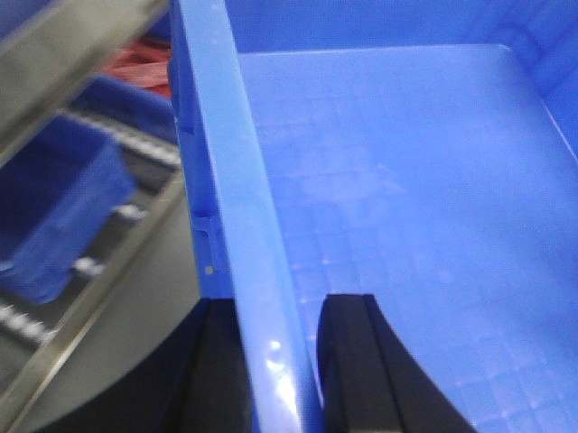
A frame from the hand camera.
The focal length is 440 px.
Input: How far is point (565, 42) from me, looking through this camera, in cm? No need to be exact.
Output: About 37 cm.
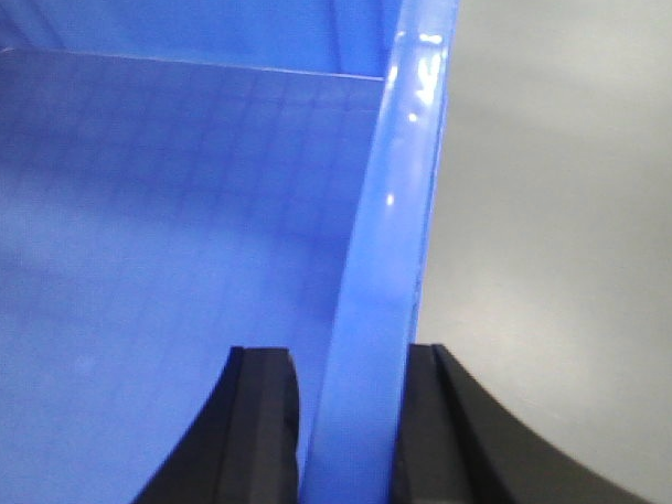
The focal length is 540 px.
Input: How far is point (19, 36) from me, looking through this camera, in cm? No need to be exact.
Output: About 36 cm.
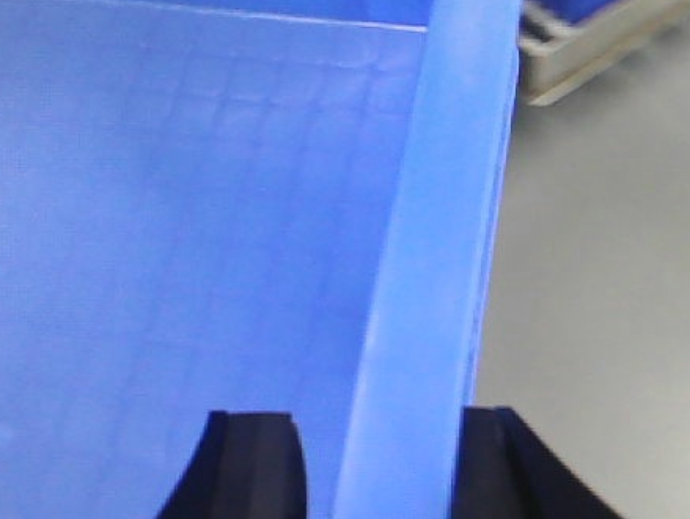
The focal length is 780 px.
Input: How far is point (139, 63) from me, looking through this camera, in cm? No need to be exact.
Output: About 33 cm.
